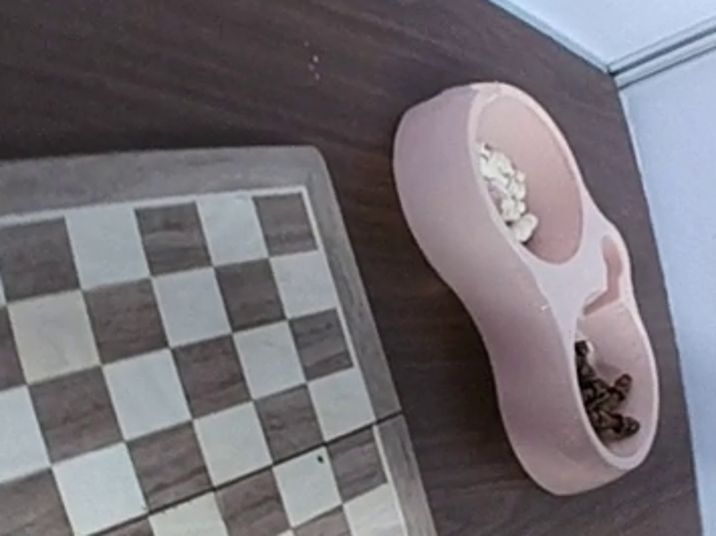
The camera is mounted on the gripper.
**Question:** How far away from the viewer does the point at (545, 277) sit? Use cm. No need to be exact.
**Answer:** 42 cm

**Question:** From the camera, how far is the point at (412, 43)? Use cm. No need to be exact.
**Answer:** 48 cm

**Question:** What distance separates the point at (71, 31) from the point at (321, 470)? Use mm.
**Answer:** 240 mm

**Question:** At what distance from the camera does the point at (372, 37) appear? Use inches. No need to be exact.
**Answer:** 18 in

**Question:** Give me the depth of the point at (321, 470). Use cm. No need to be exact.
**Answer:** 29 cm

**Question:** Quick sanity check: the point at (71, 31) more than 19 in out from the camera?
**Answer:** no

